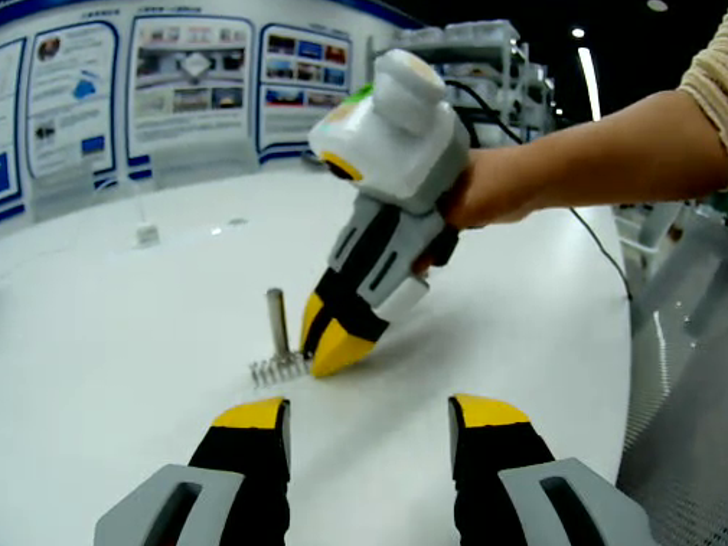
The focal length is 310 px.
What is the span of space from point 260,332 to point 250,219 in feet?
1.111

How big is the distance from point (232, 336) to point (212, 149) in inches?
37.85

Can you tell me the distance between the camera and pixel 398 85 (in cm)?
12.1

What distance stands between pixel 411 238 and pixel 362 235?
1.78 inches

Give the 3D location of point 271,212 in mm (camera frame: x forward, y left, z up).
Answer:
(577, 182, 118)

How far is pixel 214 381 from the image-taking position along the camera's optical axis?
18.8 centimetres

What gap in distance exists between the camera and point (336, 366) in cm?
19.4

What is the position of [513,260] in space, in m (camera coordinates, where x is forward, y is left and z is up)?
(0.410, -0.219, 0.017)

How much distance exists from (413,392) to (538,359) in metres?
0.115

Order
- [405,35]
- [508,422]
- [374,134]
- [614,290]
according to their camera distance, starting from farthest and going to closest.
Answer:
1. [405,35]
2. [614,290]
3. [374,134]
4. [508,422]

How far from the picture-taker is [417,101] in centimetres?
12.5

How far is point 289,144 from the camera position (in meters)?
2.285

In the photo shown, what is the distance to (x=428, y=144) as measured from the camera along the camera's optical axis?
0.461 ft

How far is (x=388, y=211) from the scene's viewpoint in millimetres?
194

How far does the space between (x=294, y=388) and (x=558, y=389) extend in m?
0.193

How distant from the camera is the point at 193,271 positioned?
0.334 metres

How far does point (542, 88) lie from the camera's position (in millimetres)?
2401

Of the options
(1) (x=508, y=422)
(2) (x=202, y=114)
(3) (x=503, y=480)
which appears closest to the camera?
(3) (x=503, y=480)

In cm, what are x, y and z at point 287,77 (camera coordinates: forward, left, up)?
(201.4, 61.0, 154.6)

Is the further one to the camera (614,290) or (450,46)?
(450,46)

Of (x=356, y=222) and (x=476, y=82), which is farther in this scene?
(x=476, y=82)

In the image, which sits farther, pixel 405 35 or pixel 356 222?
pixel 405 35

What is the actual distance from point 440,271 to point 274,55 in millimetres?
2368
